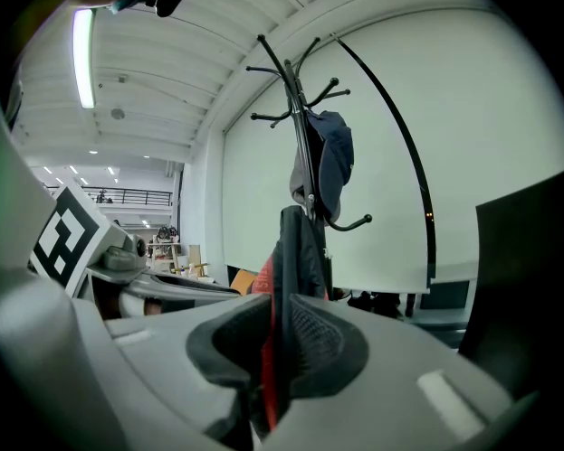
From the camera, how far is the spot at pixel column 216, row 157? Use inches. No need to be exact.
63 inches
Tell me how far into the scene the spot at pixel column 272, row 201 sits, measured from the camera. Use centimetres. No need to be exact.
96 centimetres
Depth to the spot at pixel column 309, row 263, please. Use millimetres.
151 millimetres
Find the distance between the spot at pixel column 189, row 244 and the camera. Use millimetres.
2094 millimetres
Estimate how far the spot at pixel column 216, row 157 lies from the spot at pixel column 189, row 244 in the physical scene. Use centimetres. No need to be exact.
152 centimetres
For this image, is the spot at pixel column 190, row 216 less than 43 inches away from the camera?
no
